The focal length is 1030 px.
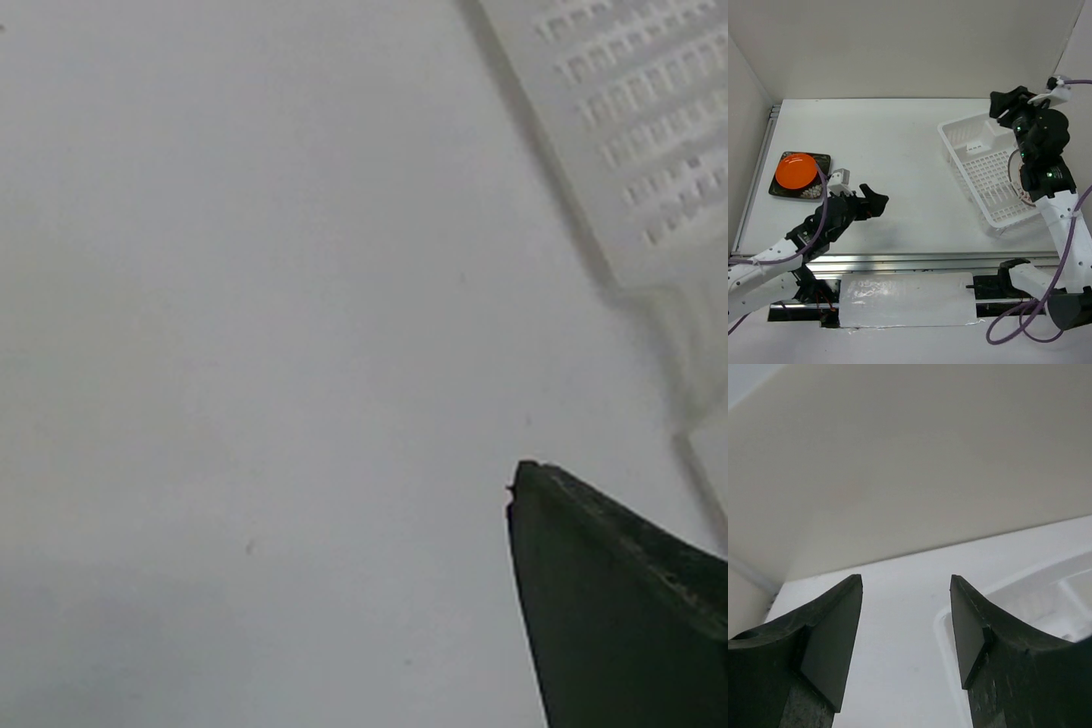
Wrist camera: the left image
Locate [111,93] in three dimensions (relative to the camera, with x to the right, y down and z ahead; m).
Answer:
(-0.082, -0.088, 0.327)

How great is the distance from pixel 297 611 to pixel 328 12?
22.9 centimetres

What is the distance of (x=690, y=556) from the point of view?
10.7 cm

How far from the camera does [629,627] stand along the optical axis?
0.336 feet

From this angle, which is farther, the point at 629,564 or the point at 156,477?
the point at 156,477

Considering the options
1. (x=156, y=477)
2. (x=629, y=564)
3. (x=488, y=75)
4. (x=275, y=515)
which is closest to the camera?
(x=629, y=564)

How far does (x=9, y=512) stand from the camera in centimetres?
27.3

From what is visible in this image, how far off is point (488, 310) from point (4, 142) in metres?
0.203

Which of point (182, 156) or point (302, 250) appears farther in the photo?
point (302, 250)

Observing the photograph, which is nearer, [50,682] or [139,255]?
[50,682]

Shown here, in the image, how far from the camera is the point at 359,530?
1.150ft

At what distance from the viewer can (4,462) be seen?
0.902ft

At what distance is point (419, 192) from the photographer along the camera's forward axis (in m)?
0.410

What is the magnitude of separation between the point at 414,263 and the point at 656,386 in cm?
14.8

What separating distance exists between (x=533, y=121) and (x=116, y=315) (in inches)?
9.38

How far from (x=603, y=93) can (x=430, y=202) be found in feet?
0.296

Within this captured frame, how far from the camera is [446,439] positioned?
0.387 metres

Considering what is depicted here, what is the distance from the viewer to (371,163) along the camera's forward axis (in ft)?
1.301

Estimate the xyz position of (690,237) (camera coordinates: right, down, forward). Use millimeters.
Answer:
(129, -51, 422)

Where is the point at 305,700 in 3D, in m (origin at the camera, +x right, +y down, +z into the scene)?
(-0.019, 0.105, 0.321)

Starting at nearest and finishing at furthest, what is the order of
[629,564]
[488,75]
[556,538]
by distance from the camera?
[629,564]
[556,538]
[488,75]

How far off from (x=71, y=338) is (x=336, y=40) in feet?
0.570

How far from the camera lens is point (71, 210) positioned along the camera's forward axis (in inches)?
12.10
